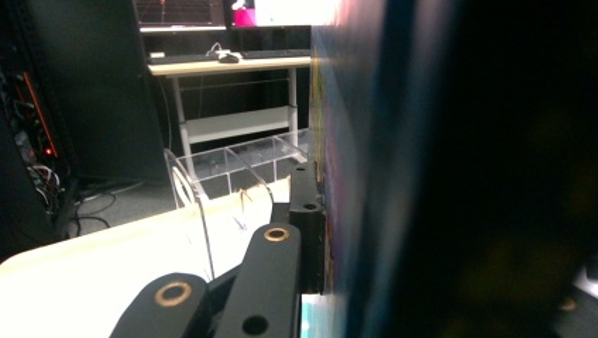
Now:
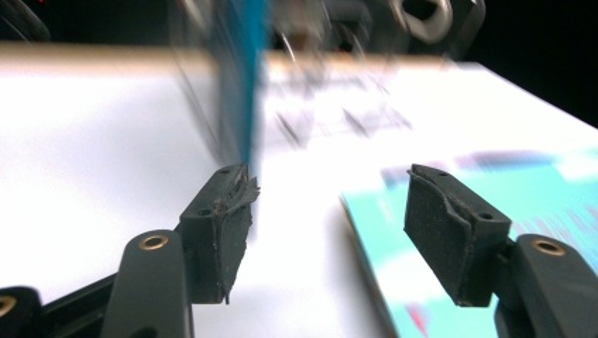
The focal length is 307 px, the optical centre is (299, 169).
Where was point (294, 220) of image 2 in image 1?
out of view
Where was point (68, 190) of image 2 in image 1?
out of view
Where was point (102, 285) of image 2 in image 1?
on the gripper
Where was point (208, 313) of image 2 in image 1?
out of view
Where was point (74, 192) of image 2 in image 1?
out of view
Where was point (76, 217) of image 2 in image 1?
out of view
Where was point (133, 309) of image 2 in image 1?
on the gripper
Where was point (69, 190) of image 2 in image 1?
out of view
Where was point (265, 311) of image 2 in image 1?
out of view
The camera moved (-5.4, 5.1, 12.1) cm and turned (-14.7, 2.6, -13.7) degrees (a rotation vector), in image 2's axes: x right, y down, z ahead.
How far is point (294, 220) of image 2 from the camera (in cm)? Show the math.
In image 1: out of view, so can't triangulate
Depth ≈ 21.0 cm
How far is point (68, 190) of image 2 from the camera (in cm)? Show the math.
In image 1: out of view, so can't triangulate
Depth ≈ 18.8 cm
